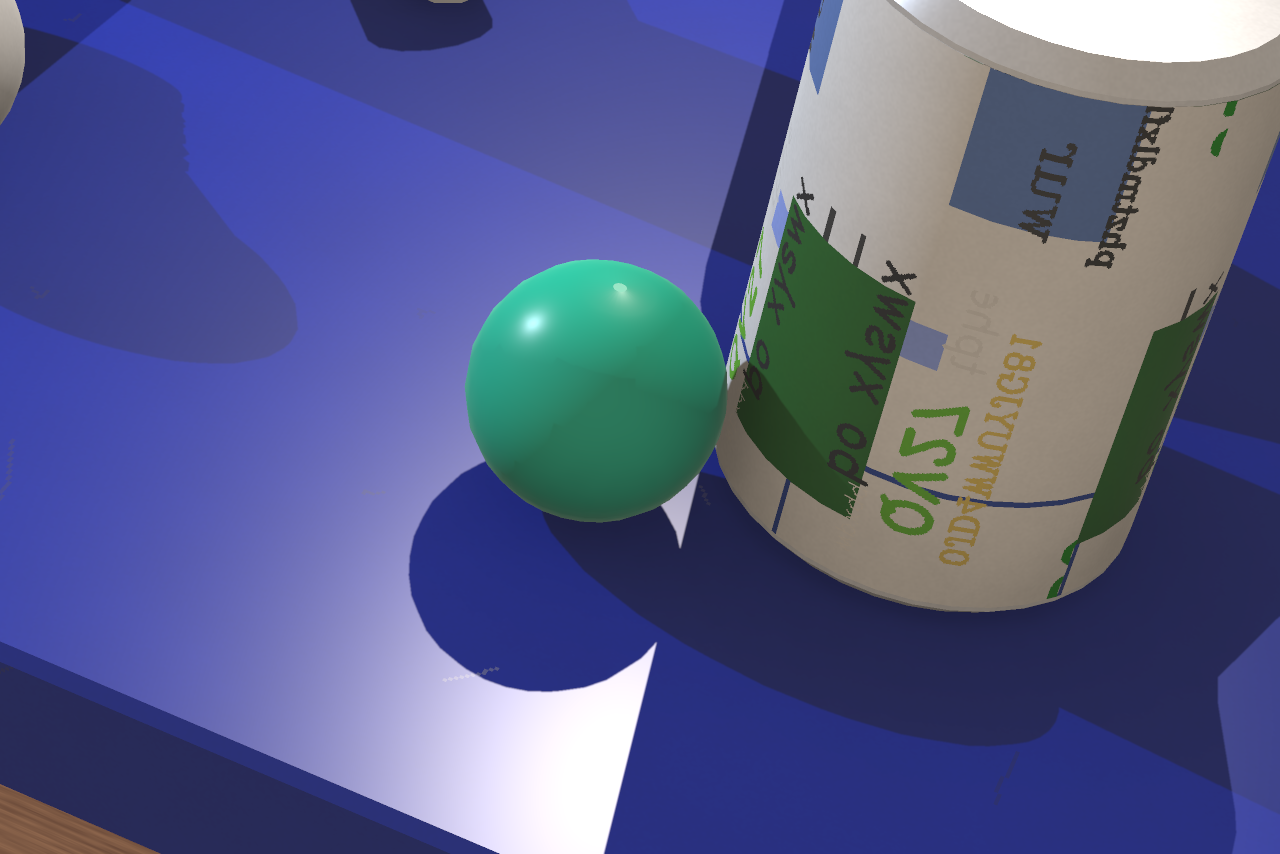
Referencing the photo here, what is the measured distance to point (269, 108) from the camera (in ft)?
1.97

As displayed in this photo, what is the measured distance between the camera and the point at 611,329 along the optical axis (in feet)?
1.64

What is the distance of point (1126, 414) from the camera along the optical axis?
0.50 meters

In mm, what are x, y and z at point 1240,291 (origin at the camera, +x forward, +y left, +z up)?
(612, -116, 26)

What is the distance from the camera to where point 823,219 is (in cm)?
49.1

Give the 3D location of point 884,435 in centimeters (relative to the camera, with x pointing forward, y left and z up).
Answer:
(50.0, -3.9, -0.1)

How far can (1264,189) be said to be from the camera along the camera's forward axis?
0.64m

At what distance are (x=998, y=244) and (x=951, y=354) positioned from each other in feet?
0.07

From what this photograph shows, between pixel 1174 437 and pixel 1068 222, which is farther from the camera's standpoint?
pixel 1174 437

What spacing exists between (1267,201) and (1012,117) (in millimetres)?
193

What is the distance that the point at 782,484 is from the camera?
1.701 ft

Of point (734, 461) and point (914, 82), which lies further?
point (734, 461)

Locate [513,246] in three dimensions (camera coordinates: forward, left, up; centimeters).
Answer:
(58.0, 2.3, 3.3)

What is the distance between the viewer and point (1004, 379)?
19.22 inches

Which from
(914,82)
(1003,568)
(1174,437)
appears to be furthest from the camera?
(1174,437)

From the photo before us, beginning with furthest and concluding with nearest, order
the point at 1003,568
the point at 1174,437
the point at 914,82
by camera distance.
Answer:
the point at 1174,437 → the point at 1003,568 → the point at 914,82

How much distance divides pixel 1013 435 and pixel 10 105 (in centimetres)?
18.8

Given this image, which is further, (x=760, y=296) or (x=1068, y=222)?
(x=760, y=296)

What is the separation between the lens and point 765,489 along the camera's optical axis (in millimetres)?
523

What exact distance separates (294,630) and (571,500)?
4.9cm

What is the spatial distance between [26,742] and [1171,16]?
20.5 cm

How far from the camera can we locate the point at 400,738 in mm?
480

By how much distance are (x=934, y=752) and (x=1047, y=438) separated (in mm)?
52
